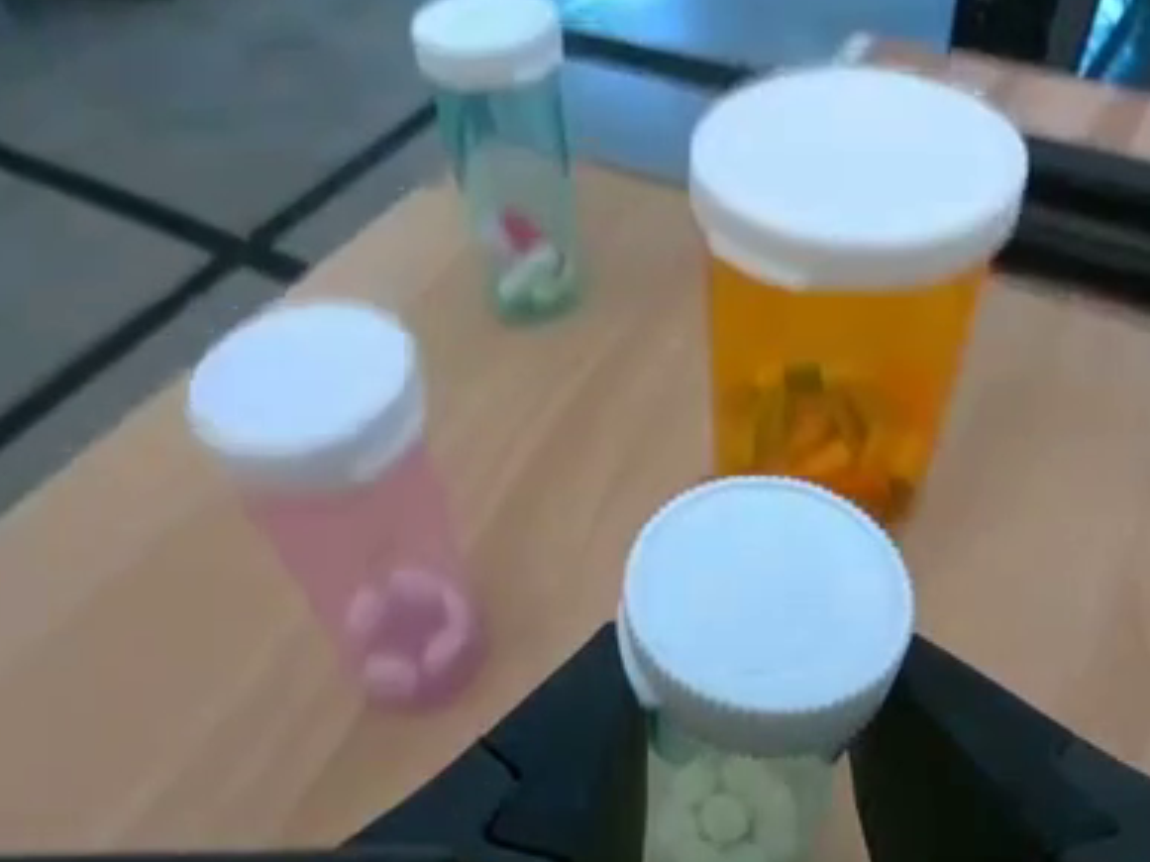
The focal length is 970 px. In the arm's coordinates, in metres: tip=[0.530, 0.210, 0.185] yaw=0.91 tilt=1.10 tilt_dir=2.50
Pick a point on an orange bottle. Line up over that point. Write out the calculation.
Orange bottle: at (848, 280)
Spot straight below the gripper: (740, 663)
Error right in the image ≈ 0.015 m
Error up in the image ≈ 0.044 m
Image right, in the arm's axes = (cos(yaw), sin(yaw)) = (cos(0.91), sin(0.91)) = (0.614, 0.790)
Image up, in the arm's axes = (-sin(yaw), cos(yaw)) = (-0.790, 0.614)
Move = error right × image right + error up × image up = 0.015 × (0.614, 0.790) + 0.044 × (-0.790, 0.614) = (-0.026, 0.039) m
Goal = tip + move = (0.530, 0.210) + (-0.026, 0.039) = (0.504, 0.249) m
Distance to move = √((-0.026)² + 0.039²) = 0.047 m
Lined up to begin with (within 0.02 m)? 0.047 ≥ 0.02, so no
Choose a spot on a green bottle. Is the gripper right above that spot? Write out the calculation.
Green bottle: at (750, 694)
Spot straight below the gripper: (740, 663)
Error right in the image ≈ -0.001 m
Error up in the image ≈ -0.017 m
Image right, in the arm's axes = (cos(yaw), sin(yaw)) = (cos(0.91), sin(0.91)) = (0.614, 0.790)
Image up, in the arm's axes = (-sin(yaw), cos(yaw)) = (-0.790, 0.614)
Move = error right × image right + error up × image up = -0.001 × (0.614, 0.790) + (-0.017) × (-0.790, 0.614) = (0.013, -0.011) m
Goal = tip + move = (0.530, 0.210) + (0.013, -0.011) = (0.543, 0.199) m
Distance to move = √(0.013² + (-0.011)²) = 0.017 m
Lined up (within 0.02 m)? 0.017 < 0.02, so yes
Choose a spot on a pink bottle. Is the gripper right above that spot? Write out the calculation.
Pink bottle: at (349, 503)
Spot straight below the gripper: (740, 663)
Error right in the image ≈ -0.046 m
Error up in the image ≈ 0.017 m
Image right, in the arm's axes = (cos(yaw), sin(yaw)) = (cos(0.91), sin(0.91)) = (0.614, 0.790)
Image up, in the arm's axes = (-sin(yaw), cos(yaw)) = (-0.790, 0.614)
Move = error right × image right + error up × image up = -0.046 × (0.614, 0.790) + 0.017 × (-0.790, 0.614) = (-0.042, -0.026) m
Goal = tip + move = (0.530, 0.210) + (-0.042, -0.026) = (0.488, 0.184) m
Distance to move = √((-0.042)² + (-0.026)²) = 0.049 m
Lined up (within 0.02 m)? 0.049 ≥ 0.02, so no
